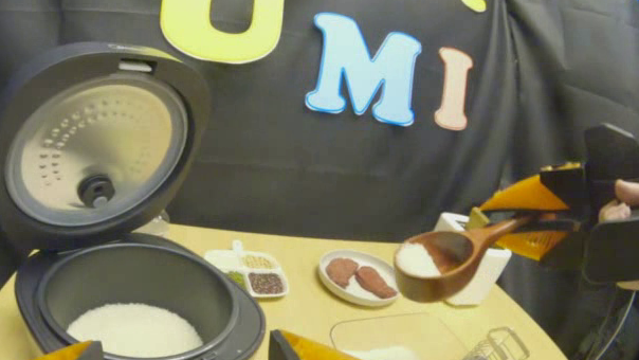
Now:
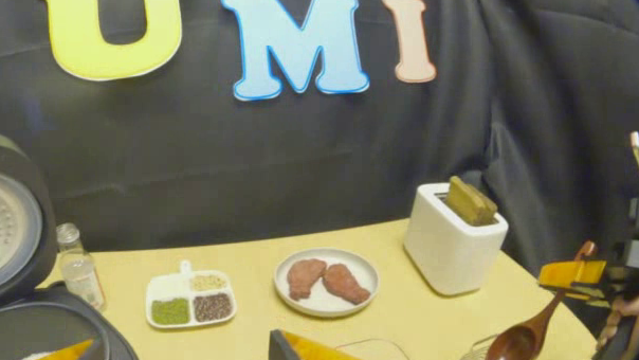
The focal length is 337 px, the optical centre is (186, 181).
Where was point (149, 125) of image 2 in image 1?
[230, 111]
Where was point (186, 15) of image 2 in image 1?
[284, 22]
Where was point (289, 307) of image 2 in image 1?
[331, 293]
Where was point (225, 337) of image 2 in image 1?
[279, 311]
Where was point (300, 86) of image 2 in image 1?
[360, 109]
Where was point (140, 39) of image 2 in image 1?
[242, 32]
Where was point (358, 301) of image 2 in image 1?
[386, 297]
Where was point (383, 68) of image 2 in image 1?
[426, 110]
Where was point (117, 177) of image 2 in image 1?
hidden
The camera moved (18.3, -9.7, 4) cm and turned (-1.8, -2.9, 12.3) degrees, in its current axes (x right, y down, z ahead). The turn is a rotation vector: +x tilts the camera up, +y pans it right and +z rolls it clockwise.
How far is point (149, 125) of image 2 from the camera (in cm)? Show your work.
Same point in image 1: (230, 111)
Lens distortion: too large to triangulate
Depth by eye: about 74.6 cm
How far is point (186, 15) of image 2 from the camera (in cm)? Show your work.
Same point in image 1: (284, 22)
Lens distortion: too large to triangulate
Depth by eye: about 66.5 cm
